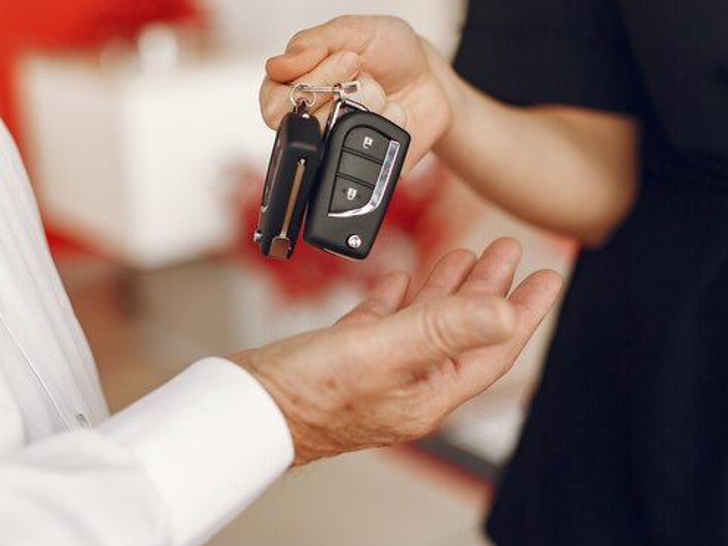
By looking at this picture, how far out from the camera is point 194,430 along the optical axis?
62 cm

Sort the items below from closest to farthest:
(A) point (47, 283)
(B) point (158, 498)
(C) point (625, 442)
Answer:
(B) point (158, 498)
(A) point (47, 283)
(C) point (625, 442)

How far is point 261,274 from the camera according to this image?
264cm

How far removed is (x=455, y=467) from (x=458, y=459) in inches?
1.0

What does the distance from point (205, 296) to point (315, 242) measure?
251 cm

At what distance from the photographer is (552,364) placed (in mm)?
1072

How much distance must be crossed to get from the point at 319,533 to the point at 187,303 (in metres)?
1.26

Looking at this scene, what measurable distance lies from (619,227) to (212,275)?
7.60 feet

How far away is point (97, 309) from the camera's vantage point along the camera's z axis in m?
3.15

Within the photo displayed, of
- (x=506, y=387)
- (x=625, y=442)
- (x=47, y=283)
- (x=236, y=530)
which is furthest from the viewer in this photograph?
(x=506, y=387)

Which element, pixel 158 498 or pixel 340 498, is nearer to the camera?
pixel 158 498

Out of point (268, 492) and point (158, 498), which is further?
point (268, 492)

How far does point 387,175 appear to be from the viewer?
74 cm

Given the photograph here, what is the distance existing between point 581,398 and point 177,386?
1.65 ft

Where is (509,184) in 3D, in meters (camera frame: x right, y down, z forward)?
(0.14, -0.08, 1.02)

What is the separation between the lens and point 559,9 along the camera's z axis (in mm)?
1022

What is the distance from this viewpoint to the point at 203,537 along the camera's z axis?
64cm

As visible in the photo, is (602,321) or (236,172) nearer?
(602,321)

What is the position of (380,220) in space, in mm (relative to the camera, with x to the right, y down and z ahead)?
(11, -37, 744)

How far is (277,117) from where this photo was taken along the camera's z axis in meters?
0.75

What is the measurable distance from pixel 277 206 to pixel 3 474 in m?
0.25

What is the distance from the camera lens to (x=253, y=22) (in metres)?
3.34

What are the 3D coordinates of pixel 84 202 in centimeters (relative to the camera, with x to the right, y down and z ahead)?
(-76, -19, 291)
